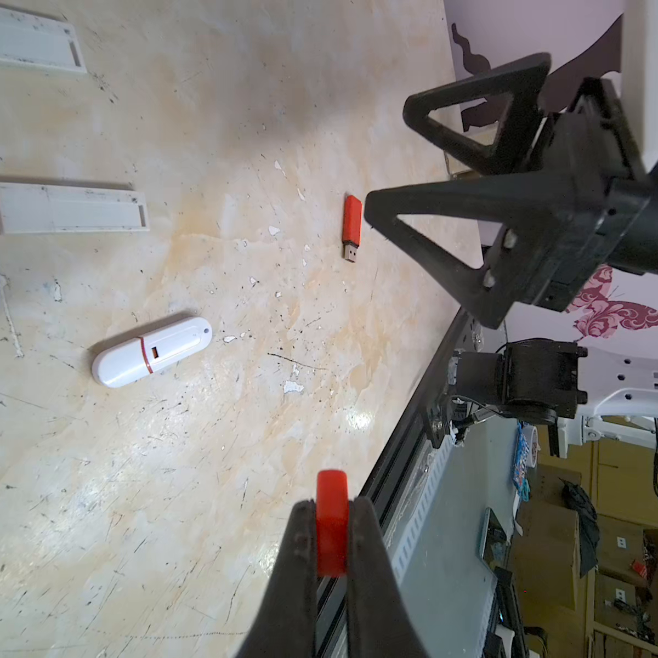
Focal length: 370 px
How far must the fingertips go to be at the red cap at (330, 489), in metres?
I estimate 0.008 m.
